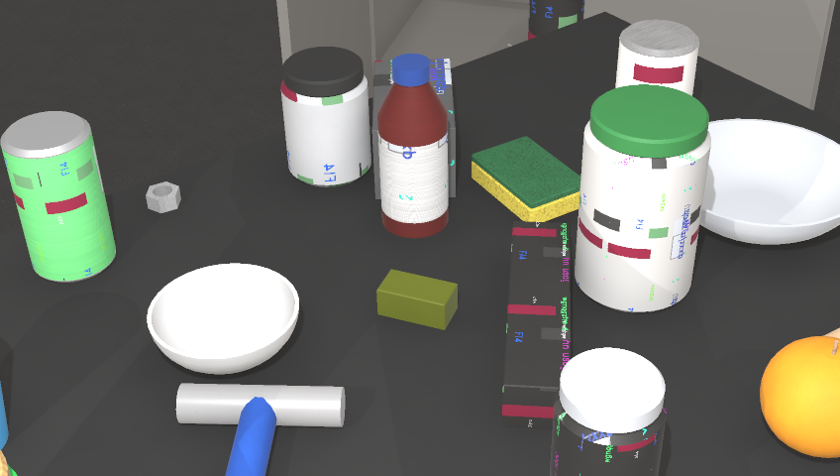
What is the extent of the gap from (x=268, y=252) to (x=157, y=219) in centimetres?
11.2

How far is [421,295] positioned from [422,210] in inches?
4.22

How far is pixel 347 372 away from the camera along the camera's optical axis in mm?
844

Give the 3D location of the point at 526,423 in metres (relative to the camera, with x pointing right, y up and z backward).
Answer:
(0.071, -0.124, -0.794)

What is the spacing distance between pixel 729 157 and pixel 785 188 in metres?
0.06

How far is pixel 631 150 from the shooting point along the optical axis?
2.658 feet

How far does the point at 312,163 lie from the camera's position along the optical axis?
102.1 cm

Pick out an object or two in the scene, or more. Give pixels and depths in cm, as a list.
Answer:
- block [417,298]: 87.2 cm
- hammer [259,416]: 77.4 cm

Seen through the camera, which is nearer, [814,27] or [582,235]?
[582,235]

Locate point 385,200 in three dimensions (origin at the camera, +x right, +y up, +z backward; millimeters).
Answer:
(-28, 30, -969)

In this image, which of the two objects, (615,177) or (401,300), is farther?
(401,300)

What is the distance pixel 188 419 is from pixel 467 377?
0.20 m

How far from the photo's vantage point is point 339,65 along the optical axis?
1001 millimetres

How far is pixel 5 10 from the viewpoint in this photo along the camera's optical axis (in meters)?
3.44

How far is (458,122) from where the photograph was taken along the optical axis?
1128 mm

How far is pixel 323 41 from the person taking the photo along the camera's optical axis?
1659 mm

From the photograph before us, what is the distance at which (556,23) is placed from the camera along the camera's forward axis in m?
1.90

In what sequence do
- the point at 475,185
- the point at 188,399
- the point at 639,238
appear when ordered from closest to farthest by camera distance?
the point at 188,399, the point at 639,238, the point at 475,185
